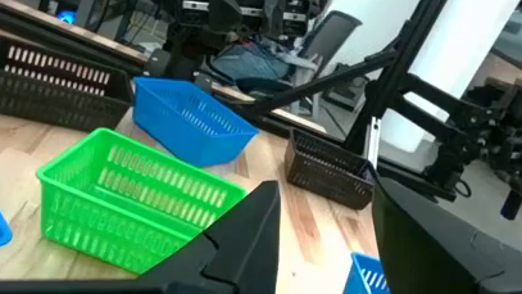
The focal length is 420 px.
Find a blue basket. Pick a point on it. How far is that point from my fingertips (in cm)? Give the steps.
Where the fingertips would meet: at (326, 198), depth ≈ 11.0 cm
Blue basket: at (178, 114), depth ≈ 52.0 cm
Ahead = object depth − fingertip depth = 52.0 − 11.0 = 41.0 cm
Right of the fingertips ≈ -14.6 cm
Down from the fingertips ≈ -3.3 cm
Distance = √(ahead² + right² + down²) = √(41.0² + (-14.6)² + (-3.3)²) = 43.6 cm
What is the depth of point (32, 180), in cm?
36.5
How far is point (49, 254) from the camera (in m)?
0.300
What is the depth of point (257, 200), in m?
0.090
